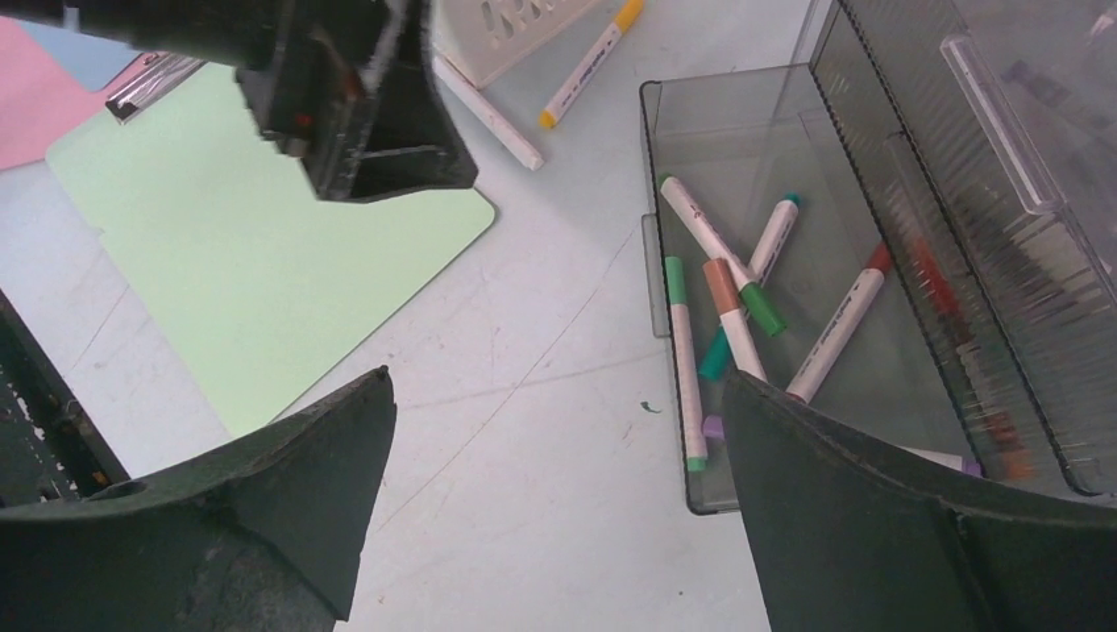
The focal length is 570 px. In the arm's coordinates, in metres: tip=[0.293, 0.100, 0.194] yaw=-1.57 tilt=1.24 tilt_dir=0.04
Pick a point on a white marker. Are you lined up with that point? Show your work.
White marker: at (478, 105)
Going straight down, the gripper lands at: (598, 455)
Offset right in the image: about -0.077 m
Offset up in the image: about 0.236 m
Image right, in the arm's axes = (cos(yaw), sin(yaw)) = (cos(-1.57), sin(-1.57)) = (0.001, -1.000)
Image up, in the arm's axes = (-sin(yaw), cos(yaw)) = (1.000, 0.001)
Move = offset right * image right + offset up * image up = -0.077 * (0.001, -1.000) + 0.236 * (1.000, 0.001) = (0.236, 0.077) m
Target = tip + move = (0.293, 0.100) + (0.236, 0.077) = (0.529, 0.177) m
Length of the move = sqrt(0.236^2 + 0.077^2) = 0.248 m
Lined up (within 0.02 m)? 0.248 >= 0.02, so no
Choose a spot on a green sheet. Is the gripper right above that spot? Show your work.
Green sheet: at (269, 273)
Going straight down, the gripper lands at: (598, 455)
Offset right in the image: about -0.221 m
Offset up in the image: about 0.122 m
Image right, in the arm's axes = (cos(yaw), sin(yaw)) = (cos(-1.57), sin(-1.57)) = (0.001, -1.000)
Image up, in the arm's axes = (-sin(yaw), cos(yaw)) = (1.000, 0.001)
Move = offset right * image right + offset up * image up = -0.221 * (0.001, -1.000) + 0.122 * (1.000, 0.001) = (0.122, 0.221) m
Target = tip + move = (0.293, 0.100) + (0.122, 0.221) = (0.415, 0.321) m
Length of the move = sqrt(0.122^2 + 0.221^2) = 0.252 m
Lined up (within 0.02 m)? 0.252 >= 0.02, so no
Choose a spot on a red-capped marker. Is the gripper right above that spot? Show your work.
Red-capped marker: at (816, 368)
Going straight down, the gripper lands at: (598, 455)
Offset right in the image: about 0.119 m
Offset up in the image: about 0.042 m
Image right, in the arm's axes = (cos(yaw), sin(yaw)) = (cos(-1.57), sin(-1.57)) = (0.001, -1.000)
Image up, in the arm's axes = (-sin(yaw), cos(yaw)) = (1.000, 0.001)
Move = offset right * image right + offset up * image up = 0.119 * (0.001, -1.000) + 0.042 * (1.000, 0.001) = (0.042, -0.119) m
Target = tip + move = (0.293, 0.100) + (0.042, -0.119) = (0.335, -0.019) m
Length of the move = sqrt(0.042^2 + (-0.119)^2) = 0.126 m
Lined up (within 0.02 m)? 0.126 >= 0.02, so no
